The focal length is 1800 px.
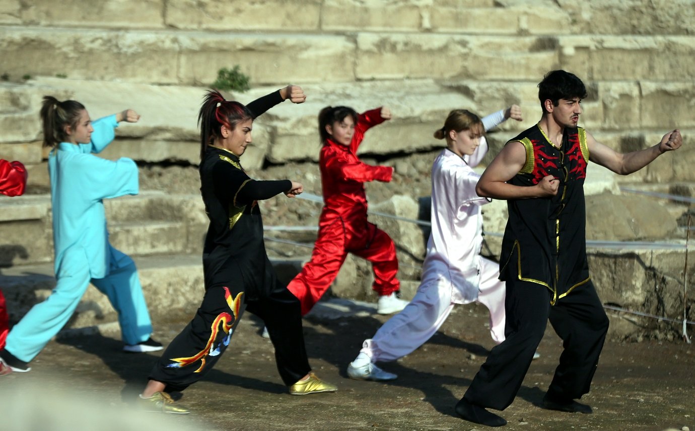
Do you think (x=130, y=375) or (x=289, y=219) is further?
(x=289, y=219)

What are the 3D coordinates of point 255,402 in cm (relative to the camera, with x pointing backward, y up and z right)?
(-951, -99, -49)

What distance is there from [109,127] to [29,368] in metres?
1.86

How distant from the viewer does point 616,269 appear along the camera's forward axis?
12.6 m

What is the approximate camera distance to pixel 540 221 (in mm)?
8492

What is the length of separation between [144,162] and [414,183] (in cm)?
296

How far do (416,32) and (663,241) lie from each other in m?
8.24

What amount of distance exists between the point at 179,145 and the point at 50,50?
1.66m

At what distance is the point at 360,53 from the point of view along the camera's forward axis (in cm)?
2016

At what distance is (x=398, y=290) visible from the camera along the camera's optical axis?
47.0 feet

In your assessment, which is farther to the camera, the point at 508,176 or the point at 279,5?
the point at 279,5

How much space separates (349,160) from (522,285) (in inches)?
157

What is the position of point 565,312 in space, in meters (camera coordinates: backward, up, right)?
(-8.77, -0.48, 1.06)

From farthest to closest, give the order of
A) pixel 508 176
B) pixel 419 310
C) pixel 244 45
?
pixel 244 45 > pixel 419 310 > pixel 508 176

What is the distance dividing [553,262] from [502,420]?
0.79 metres

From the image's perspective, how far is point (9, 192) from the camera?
9.84 meters

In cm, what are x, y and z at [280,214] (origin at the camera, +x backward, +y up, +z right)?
(-1673, 1, -63)

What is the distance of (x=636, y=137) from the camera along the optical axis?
723 inches

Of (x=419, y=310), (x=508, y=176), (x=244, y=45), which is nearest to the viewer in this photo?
(x=508, y=176)

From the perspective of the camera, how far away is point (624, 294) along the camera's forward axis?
496 inches

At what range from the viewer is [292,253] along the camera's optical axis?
602 inches

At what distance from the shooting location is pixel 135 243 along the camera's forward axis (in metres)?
14.2

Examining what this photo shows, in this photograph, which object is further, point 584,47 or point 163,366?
point 584,47
